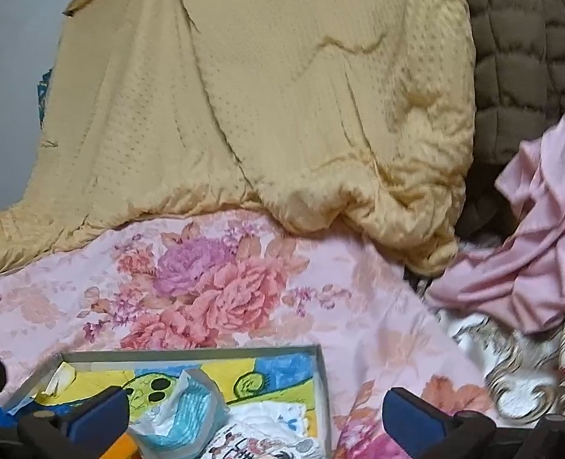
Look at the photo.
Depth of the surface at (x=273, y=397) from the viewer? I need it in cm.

Roughly 38.3cm.

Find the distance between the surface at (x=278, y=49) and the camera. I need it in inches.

Roughly 35.4in.

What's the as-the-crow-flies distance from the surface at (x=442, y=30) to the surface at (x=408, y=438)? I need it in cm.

Roughly 66.1cm.

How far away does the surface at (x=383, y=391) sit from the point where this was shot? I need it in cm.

Roughly 34.0cm.

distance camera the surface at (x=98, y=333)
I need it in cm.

Roughly 52.1cm.

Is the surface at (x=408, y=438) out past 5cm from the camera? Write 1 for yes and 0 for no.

1

